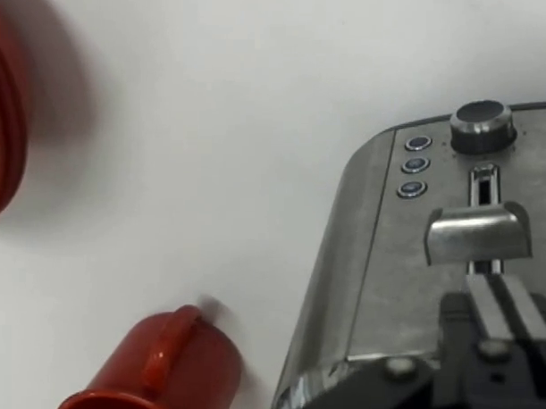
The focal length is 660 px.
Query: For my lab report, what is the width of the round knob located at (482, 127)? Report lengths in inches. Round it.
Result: 1 in
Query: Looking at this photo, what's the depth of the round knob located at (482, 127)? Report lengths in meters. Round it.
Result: 0.25 m
